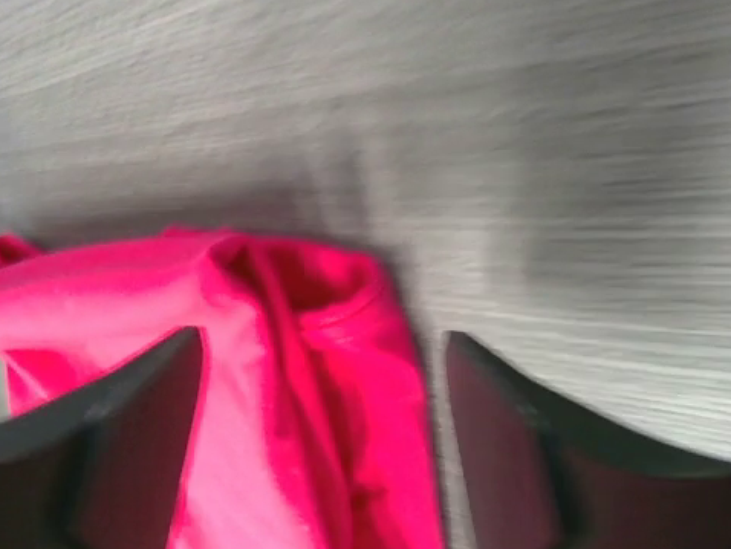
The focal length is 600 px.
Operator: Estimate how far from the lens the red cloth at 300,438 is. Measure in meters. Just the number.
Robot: 0.185
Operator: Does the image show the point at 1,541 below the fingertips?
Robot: yes
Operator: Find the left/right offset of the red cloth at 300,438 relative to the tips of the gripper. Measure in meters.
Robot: left by 0.007
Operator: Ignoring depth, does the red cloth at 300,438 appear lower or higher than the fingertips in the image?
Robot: lower
